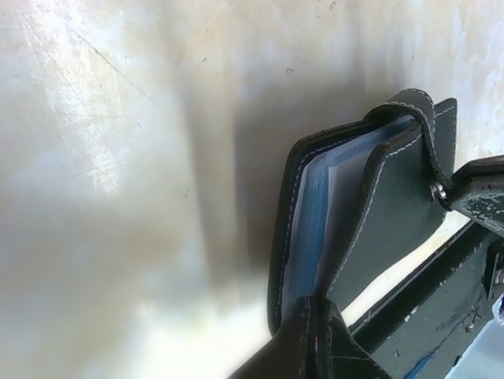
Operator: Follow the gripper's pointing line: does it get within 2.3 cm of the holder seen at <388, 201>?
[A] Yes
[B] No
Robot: B
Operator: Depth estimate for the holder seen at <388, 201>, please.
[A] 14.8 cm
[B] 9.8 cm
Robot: A
